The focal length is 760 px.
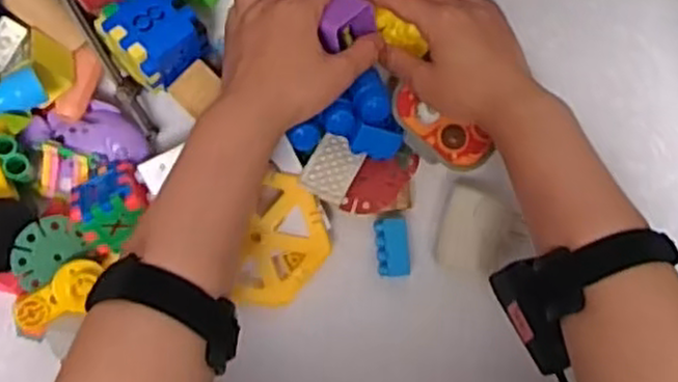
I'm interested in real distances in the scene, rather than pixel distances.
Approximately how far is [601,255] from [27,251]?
343mm

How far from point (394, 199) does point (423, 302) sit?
0.256ft

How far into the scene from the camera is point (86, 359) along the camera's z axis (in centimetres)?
35.8

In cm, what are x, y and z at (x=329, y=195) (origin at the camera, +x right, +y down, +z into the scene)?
(-0.5, 0.3, 49.9)

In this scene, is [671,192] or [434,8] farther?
[671,192]

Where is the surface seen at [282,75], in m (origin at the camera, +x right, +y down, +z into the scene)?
(-0.032, -0.068, 0.450)

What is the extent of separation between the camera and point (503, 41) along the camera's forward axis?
457 millimetres

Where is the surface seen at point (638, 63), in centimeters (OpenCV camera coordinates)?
(21.8, -9.2, 54.0)

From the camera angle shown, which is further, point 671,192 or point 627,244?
point 671,192

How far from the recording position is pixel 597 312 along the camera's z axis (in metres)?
0.389

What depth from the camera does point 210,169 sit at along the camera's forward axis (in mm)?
409

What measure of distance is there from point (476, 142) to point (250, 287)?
0.589 ft

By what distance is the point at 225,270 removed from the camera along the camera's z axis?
403 mm

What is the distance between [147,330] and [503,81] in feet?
0.785

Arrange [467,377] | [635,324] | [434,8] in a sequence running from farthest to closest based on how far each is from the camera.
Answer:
[467,377] → [434,8] → [635,324]

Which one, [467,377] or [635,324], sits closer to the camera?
[635,324]

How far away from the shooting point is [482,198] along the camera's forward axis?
510 mm

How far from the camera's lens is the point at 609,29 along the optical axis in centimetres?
54.2

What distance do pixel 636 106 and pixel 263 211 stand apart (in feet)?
0.913

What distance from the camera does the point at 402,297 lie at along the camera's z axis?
52.7 centimetres

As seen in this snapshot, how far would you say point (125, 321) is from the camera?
365 mm

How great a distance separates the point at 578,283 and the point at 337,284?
0.589 ft

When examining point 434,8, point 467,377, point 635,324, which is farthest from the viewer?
point 467,377
